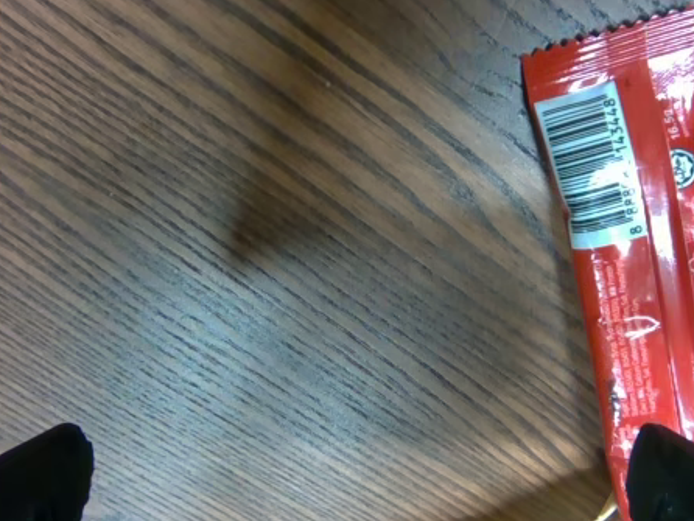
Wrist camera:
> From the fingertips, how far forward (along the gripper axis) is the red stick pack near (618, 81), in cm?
Around 3.9 centimetres forward.
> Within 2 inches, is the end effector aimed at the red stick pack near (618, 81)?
nope
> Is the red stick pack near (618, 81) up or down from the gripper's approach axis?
It's up.
